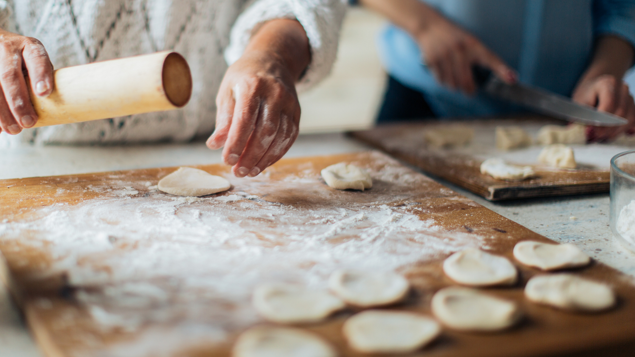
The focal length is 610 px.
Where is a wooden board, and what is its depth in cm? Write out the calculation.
Location: (469, 162)
Endpoints: (351, 134), (608, 185)
Span in pixels = √((608 − 351)² + (185 − 134)²) = 262 px
Actual span ≈ 33.6 cm
Depth = focal length × actual span ÷ span in pixels = 610 × 33.6 ÷ 262 = 78.2 cm
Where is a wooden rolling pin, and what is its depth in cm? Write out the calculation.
Location: (116, 89)
Endpoints: (33, 105), (191, 75)
Span in pixels = √((191 − 33)² + (105 − 75)²) = 161 px
Actual span ≈ 15.4 cm
Depth = focal length × actual span ÷ span in pixels = 610 × 15.4 ÷ 161 = 58.3 cm
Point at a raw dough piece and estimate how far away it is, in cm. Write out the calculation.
Location: (389, 332)
Endpoints: (343, 332), (440, 330)
Span in pixels = √((440 − 343)² + (332 − 330)²) = 97 px
Actual span ≈ 6.9 cm
Depth = focal length × actual span ÷ span in pixels = 610 × 6.9 ÷ 97 = 43.4 cm
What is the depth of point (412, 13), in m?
0.989
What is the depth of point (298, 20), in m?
0.814
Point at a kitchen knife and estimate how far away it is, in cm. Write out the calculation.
Location: (543, 101)
Endpoints: (475, 78), (626, 122)
Span in pixels = √((626 − 475)² + (122 − 78)²) = 157 px
Actual span ≈ 24.0 cm
Depth = focal length × actual span ÷ span in pixels = 610 × 24.0 ÷ 157 = 93.2 cm
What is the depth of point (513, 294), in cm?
49.1
